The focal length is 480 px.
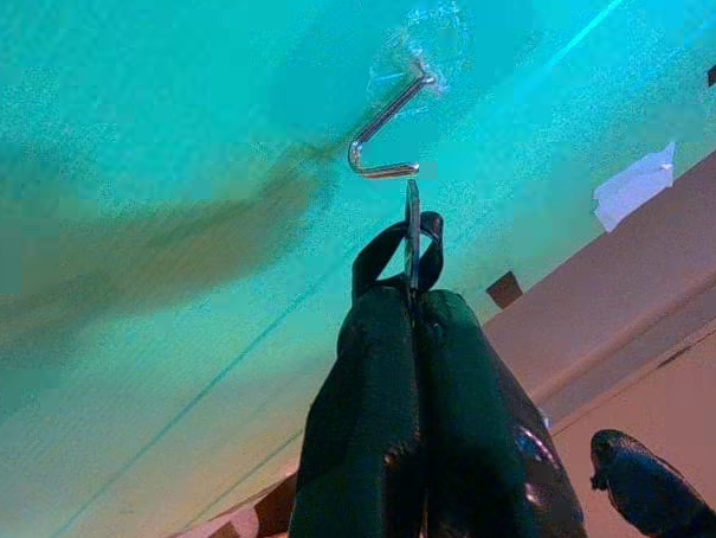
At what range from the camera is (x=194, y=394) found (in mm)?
169

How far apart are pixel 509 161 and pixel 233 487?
0.970 ft

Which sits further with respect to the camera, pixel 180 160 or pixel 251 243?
pixel 251 243

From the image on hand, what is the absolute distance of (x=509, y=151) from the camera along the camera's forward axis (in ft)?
0.510

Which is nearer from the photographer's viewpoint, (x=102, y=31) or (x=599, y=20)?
(x=102, y=31)

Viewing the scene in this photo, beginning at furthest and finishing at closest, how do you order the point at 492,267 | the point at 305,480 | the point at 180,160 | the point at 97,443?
the point at 492,267 > the point at 97,443 > the point at 180,160 > the point at 305,480

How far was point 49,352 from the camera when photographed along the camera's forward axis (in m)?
0.112

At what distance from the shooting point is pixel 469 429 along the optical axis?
0.061 metres

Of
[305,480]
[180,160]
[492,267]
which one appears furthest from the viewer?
[492,267]

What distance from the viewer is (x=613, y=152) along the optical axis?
0.215m

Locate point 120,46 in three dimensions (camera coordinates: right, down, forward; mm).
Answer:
(-34, -32, 69)

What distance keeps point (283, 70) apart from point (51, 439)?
4.96 inches

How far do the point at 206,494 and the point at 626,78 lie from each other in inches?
12.62

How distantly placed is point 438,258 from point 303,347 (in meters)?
0.099

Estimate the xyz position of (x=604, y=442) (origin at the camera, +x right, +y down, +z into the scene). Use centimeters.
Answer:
(10.9, 7.7, 20.9)

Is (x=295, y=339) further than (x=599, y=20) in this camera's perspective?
Yes

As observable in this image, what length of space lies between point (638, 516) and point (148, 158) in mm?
247

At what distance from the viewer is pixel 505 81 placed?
0.122 meters

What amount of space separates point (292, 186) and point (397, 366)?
57mm

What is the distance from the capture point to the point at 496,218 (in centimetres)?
19.9

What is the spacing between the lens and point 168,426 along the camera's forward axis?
180mm

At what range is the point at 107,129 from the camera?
78 mm

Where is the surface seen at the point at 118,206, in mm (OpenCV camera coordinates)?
(-45, -12, 90)
